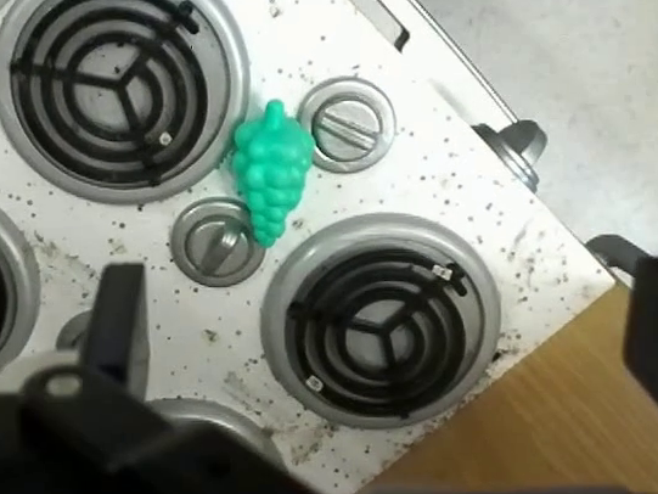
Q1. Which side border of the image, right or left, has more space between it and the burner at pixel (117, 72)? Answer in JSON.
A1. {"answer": "right"}

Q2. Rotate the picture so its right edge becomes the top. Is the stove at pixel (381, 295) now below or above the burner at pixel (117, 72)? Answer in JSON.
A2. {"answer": "above"}

